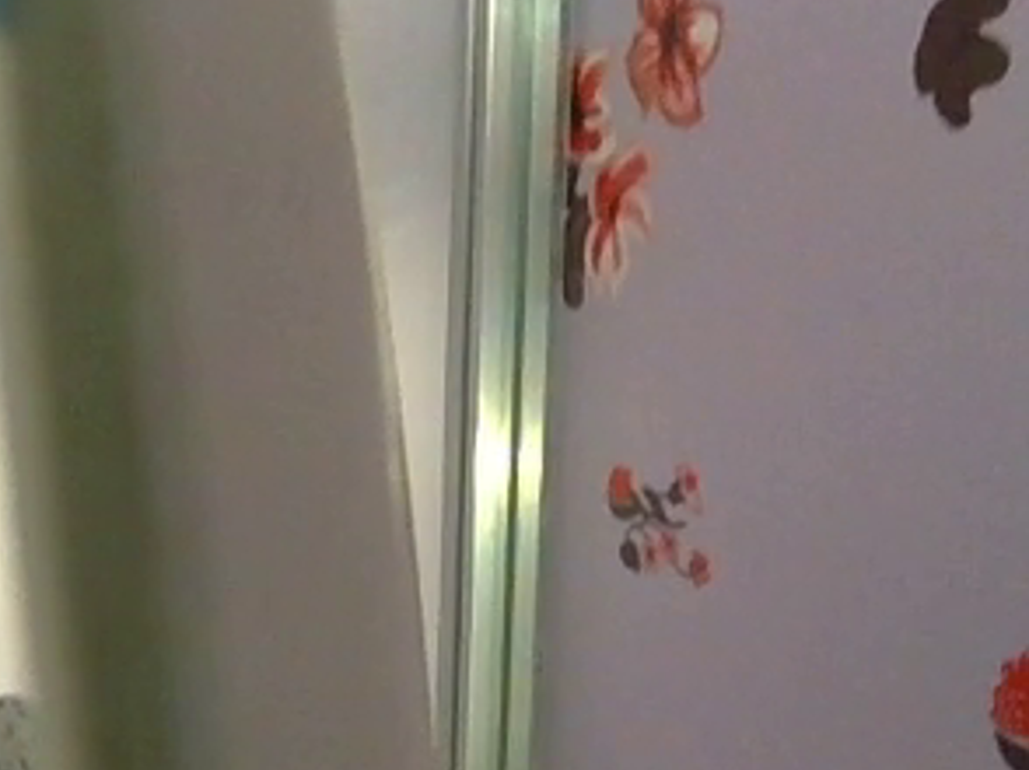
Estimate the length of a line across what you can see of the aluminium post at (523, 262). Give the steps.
Physical size ≈ 4.1 cm
Edges: (459, 260), (560, 264)
Apparent size = √((560 - 459)² + (264 - 260)²) = 101 px
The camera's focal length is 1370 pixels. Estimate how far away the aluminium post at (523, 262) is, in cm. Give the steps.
Depth = focal length · physical size / apparent size = 1370 · 4.1 / 101 = 55.6 cm
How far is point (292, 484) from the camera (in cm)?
6.1
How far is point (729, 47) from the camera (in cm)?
42.1
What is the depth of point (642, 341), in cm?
48.0
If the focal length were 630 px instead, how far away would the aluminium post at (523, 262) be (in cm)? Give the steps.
Depth = focal length · physical size / apparent size = 630 · 4.1 / 101 = 25.6 cm
